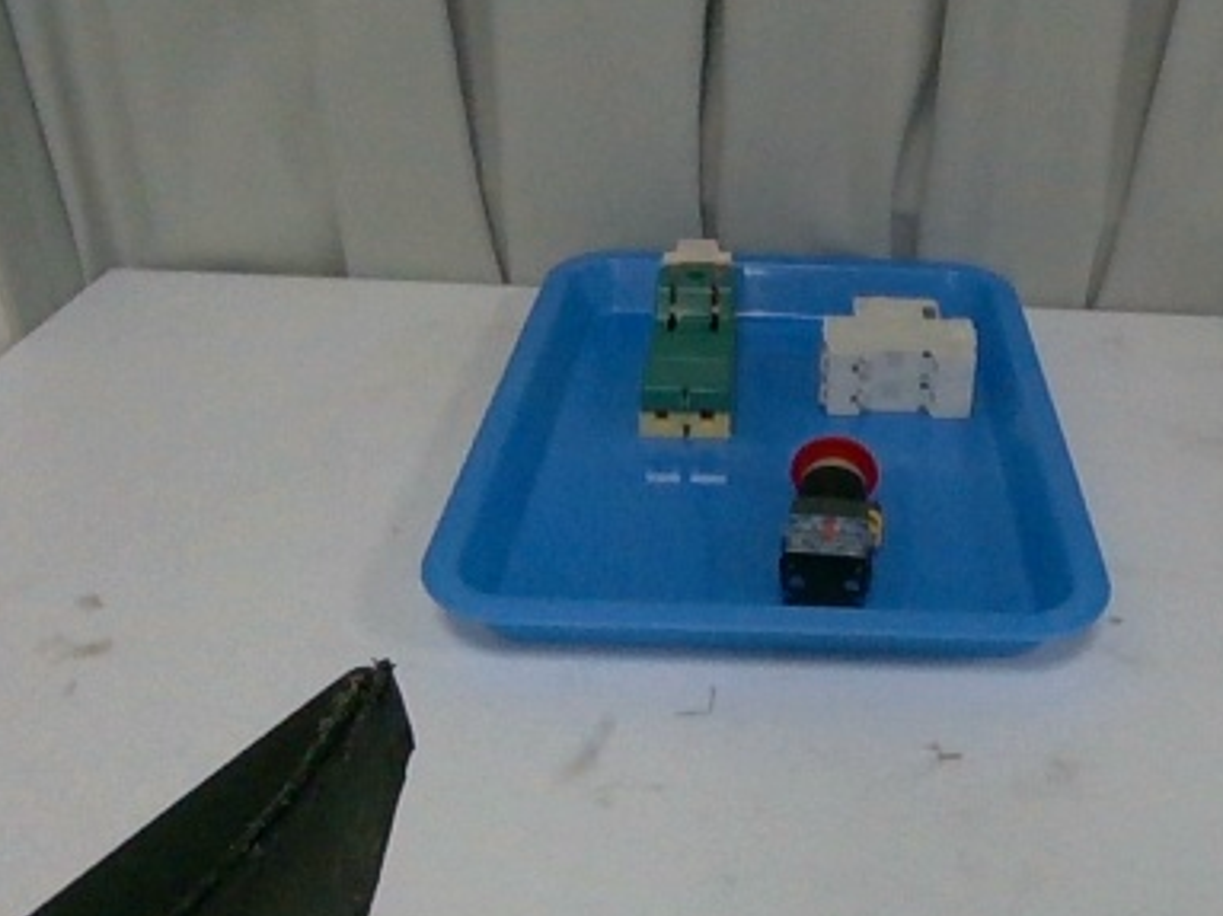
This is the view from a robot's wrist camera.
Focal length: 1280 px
Horizontal direction for moving the component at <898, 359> to the blue tray at <585, 534>? (left/right)

left

Considering only width, is the component too wide to pass between fingers opened to 0.1 m? (Y/N)

N

To get to the component, does the blue tray at <585, 534> need to travel up or down in the frame?

up

